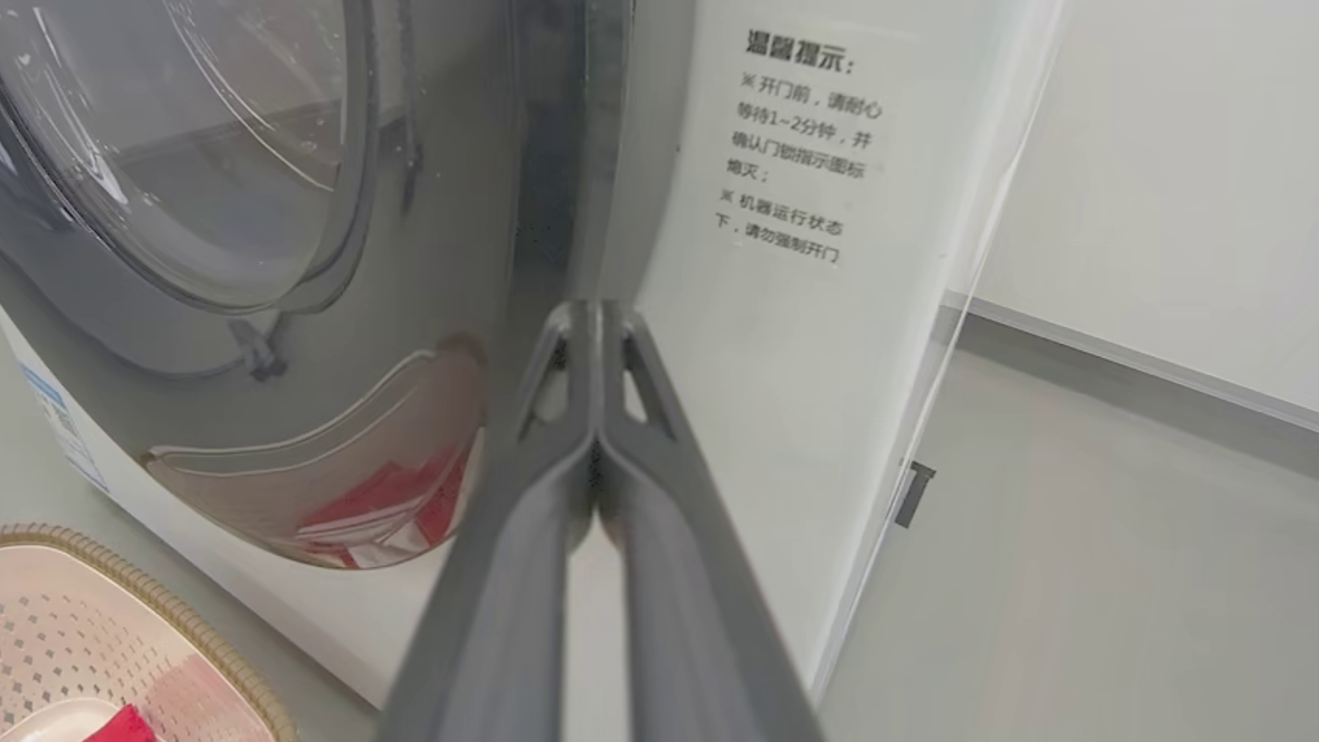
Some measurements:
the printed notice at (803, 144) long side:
1.8 in
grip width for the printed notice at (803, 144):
1.3 in
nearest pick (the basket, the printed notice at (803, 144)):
The printed notice
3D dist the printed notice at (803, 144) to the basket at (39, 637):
19.7 in
